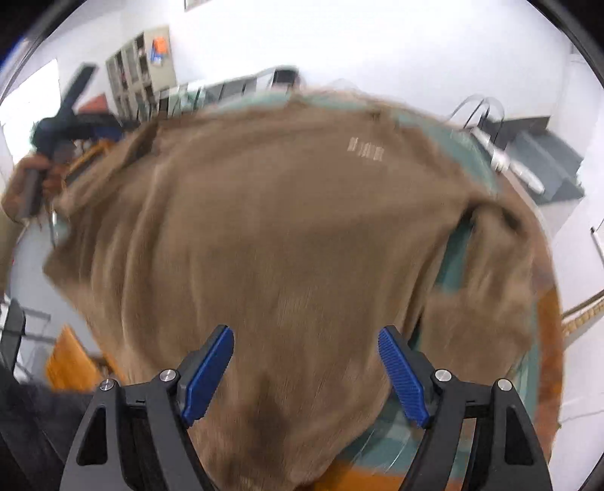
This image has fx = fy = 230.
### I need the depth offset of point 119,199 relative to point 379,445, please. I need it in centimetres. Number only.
14.0

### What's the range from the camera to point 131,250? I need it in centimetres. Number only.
18.6

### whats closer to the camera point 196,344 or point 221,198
point 196,344

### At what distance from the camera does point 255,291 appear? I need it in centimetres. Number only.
16.9

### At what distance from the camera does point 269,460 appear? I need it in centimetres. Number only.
10.5

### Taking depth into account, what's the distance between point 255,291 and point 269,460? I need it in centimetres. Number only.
12.2

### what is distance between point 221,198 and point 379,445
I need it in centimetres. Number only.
27.6

